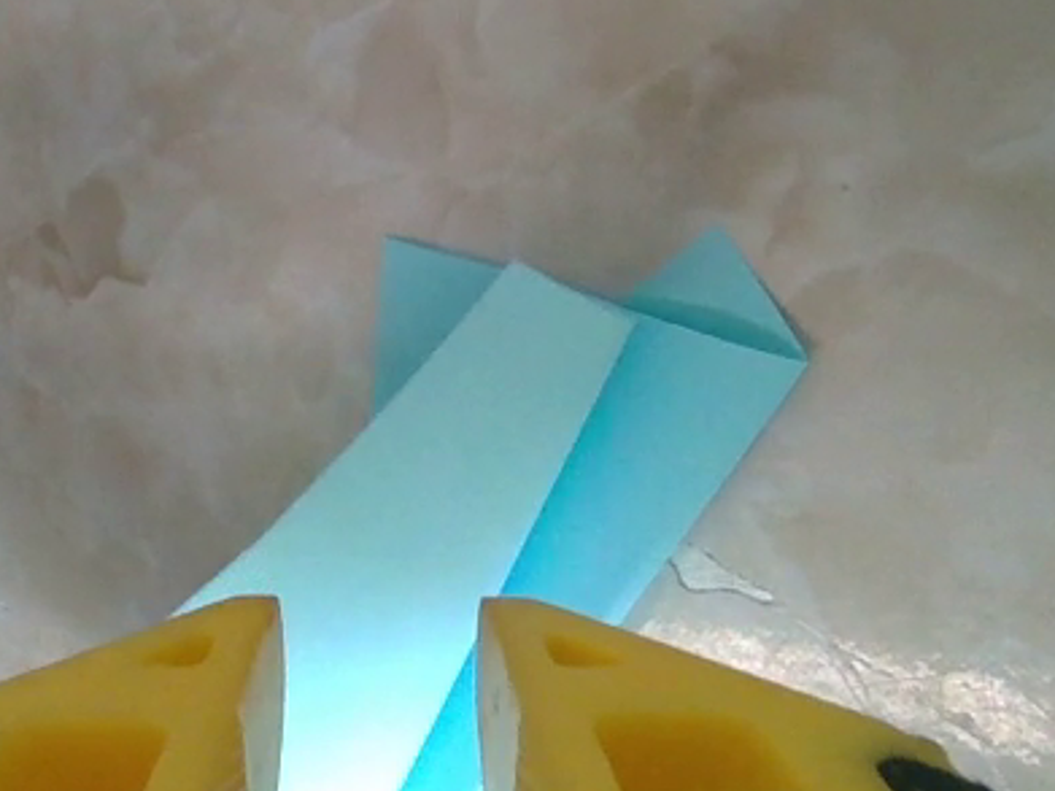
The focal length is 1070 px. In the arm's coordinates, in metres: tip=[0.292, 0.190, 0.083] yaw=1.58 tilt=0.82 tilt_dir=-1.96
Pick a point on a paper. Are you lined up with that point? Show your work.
Paper: pixel (551, 438)
Going straight down, the gripper lands at: (753, 444)
Gap right in the image ≈ -0.025 m
Gap up in the image ≈ -0.003 m
Image right, in the arm's axes = (cos(yaw), sin(yaw)) = (cos(1.58), sin(1.58)) = (-0.009, 1.000)
Image up, in the arm's axes = (-sin(yaw), cos(yaw)) = (-1.000, -0.009)
Move = gap right × image right + gap up × image up = -0.025 × (-0.009, 1.000) + (-0.003) × (-1.000, -0.009) = (0.003, -0.025) m
Goal = tip + move = (0.292, 0.190) + (0.003, -0.025) = (0.295, 0.165) m
Distance to move = √(0.003² + (-0.025)²) = 0.025 m
Lined up (within 0.02 m)? 0.025 ≥ 0.02, so no
